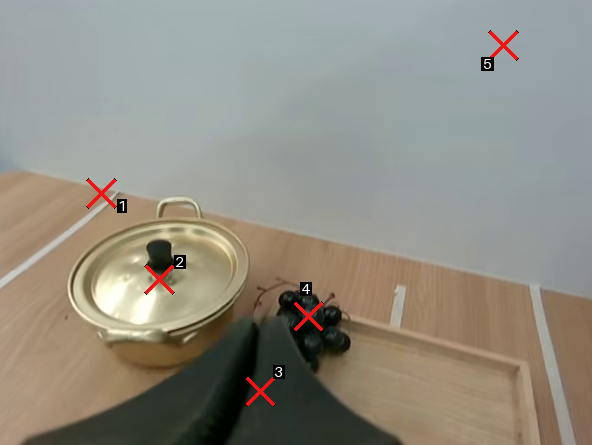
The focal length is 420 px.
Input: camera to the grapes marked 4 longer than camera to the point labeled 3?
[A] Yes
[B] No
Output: A
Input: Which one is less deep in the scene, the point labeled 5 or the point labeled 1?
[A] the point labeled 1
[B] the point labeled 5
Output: B
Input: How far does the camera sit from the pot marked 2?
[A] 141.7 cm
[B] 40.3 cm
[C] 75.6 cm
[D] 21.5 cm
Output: B
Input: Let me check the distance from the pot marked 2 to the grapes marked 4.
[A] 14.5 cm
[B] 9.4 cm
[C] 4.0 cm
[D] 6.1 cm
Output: A
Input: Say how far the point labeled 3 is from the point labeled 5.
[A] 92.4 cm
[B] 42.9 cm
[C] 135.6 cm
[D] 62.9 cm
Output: B
